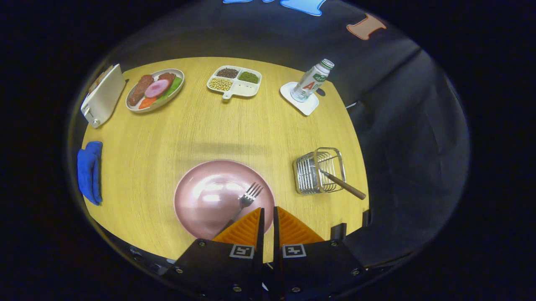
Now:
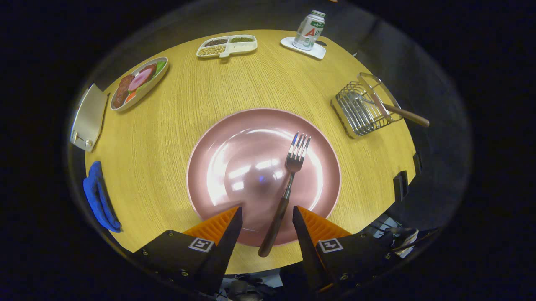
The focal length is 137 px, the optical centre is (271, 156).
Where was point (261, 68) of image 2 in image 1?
[252, 119]
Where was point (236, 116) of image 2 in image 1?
[217, 161]
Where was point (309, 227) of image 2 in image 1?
on the gripper
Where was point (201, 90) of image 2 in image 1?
[200, 126]
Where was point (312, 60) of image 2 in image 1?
[298, 116]
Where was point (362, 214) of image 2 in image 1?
hidden
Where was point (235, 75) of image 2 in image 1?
[229, 120]
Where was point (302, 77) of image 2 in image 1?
[280, 134]
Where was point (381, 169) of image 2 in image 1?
[320, 219]
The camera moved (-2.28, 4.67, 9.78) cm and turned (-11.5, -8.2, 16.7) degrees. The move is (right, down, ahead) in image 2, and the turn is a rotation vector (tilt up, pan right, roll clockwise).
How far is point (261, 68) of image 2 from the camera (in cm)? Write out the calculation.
In image 1: (252, 119)
Lens distortion: too large to triangulate
Depth ≈ 24.2 cm
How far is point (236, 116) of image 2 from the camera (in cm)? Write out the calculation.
In image 1: (217, 161)
Lens distortion: too large to triangulate
Depth ≈ 18.0 cm
